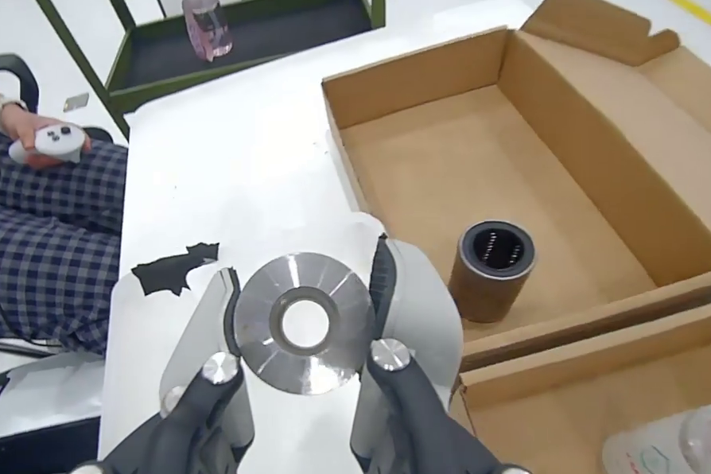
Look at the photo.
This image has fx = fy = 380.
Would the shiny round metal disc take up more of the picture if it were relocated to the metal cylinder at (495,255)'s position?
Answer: no
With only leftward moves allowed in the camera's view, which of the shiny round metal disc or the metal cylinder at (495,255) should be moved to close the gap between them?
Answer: the metal cylinder
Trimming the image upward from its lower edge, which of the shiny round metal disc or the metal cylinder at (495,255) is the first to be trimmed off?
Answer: the shiny round metal disc
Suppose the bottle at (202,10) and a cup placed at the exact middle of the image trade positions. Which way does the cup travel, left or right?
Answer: left
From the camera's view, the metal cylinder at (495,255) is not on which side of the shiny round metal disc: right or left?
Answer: left
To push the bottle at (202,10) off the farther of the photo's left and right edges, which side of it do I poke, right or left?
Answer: left
